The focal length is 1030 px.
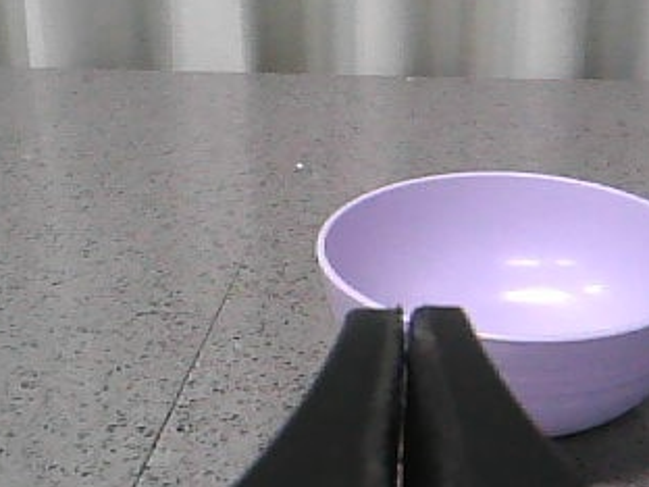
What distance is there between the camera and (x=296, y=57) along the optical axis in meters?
0.81

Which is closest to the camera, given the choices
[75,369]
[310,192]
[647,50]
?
[75,369]

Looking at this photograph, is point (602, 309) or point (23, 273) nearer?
point (602, 309)

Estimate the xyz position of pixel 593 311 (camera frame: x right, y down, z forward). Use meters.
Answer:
(0.100, 0.025, 0.385)

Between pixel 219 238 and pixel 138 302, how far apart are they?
0.07 m

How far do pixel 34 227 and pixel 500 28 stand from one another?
403 millimetres

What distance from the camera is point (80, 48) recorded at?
32.10 inches

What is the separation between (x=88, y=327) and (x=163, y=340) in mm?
34

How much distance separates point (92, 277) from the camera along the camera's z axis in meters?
0.47

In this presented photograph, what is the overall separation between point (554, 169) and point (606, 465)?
10.67 inches

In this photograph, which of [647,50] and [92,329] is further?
[647,50]

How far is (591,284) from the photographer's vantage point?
0.39 m

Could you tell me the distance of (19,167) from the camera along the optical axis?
601 mm

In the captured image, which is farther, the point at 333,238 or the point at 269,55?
the point at 269,55

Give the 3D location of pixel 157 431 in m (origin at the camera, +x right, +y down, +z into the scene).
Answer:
(-0.055, 0.062, 0.361)

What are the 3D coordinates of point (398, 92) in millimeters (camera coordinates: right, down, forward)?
(52, -107, 728)

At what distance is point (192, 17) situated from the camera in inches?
31.22

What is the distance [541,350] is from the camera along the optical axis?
11.49 inches

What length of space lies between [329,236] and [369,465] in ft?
0.92

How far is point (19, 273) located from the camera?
18.66 inches

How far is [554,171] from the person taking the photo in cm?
57.3

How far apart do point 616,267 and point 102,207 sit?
0.27m

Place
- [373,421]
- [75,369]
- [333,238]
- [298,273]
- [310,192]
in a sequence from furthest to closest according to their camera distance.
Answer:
[310,192]
[298,273]
[75,369]
[333,238]
[373,421]
